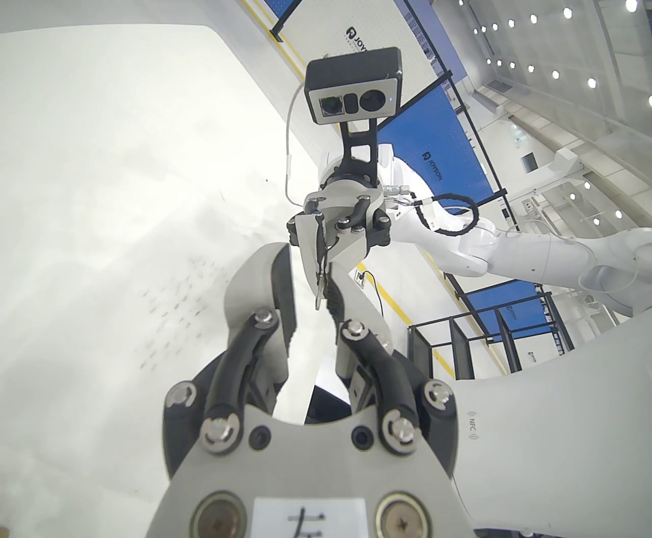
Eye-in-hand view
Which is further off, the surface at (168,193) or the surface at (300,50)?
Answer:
The surface at (300,50) is further.
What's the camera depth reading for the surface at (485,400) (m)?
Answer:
Estimated at 0.36 m.
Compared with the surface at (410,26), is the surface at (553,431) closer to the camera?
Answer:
yes
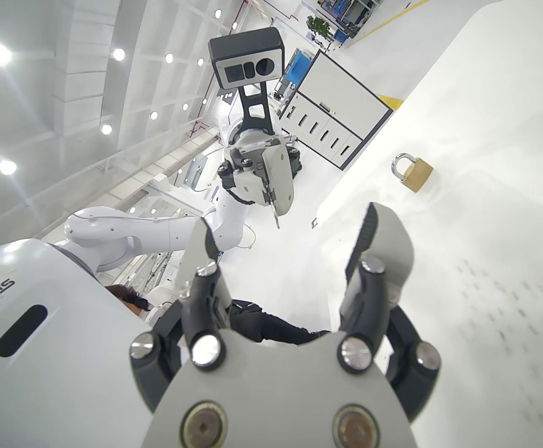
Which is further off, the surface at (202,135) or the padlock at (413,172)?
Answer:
The surface at (202,135) is further.
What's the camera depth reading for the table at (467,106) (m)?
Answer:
Estimated at 0.29 m.
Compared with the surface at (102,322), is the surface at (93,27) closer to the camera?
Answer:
no
